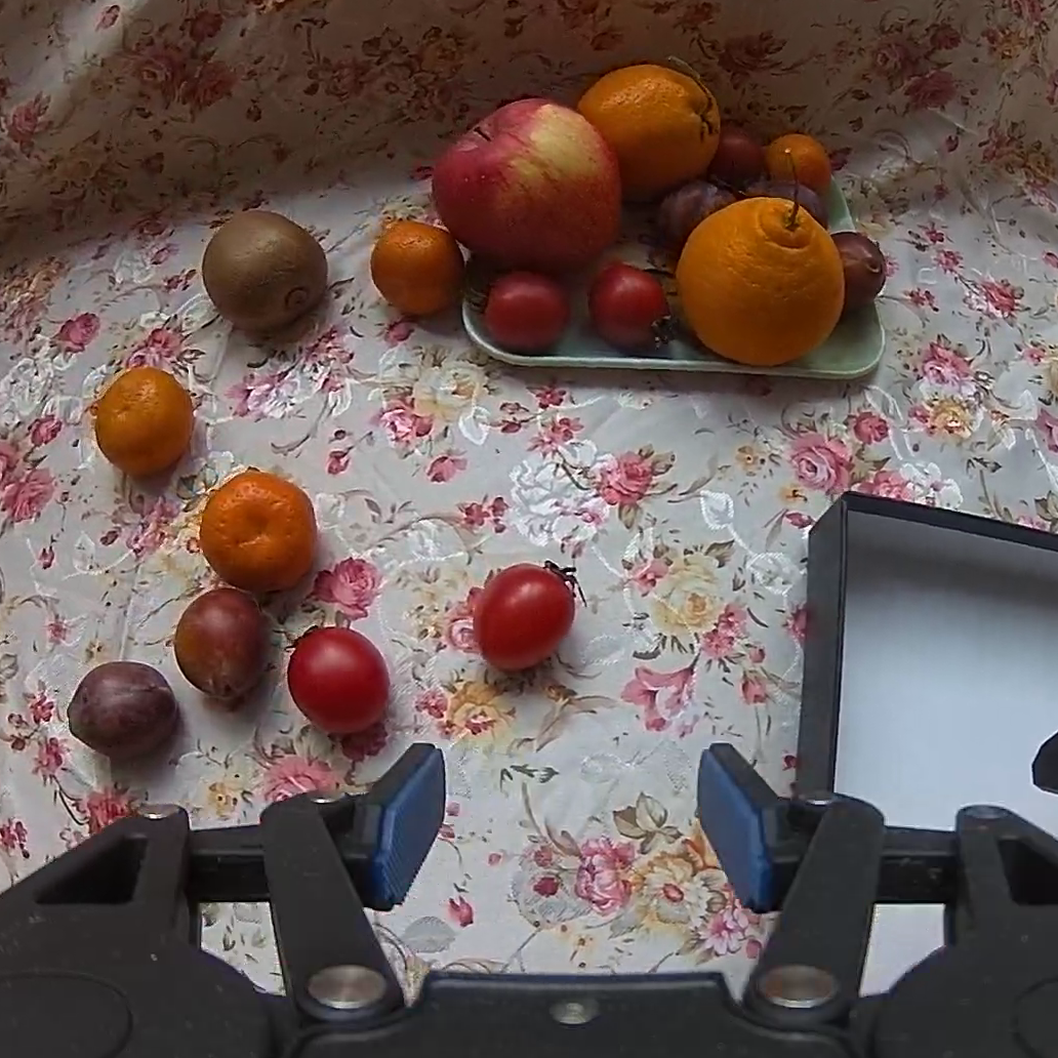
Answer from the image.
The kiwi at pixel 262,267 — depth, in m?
0.275 meters

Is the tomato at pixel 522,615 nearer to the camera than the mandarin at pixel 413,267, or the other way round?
the tomato

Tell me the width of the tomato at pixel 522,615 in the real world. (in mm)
34 millimeters

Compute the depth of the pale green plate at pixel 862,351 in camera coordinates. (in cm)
32.0 centimeters

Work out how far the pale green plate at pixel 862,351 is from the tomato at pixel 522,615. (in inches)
7.9 inches

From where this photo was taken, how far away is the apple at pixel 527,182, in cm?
25.9 centimeters

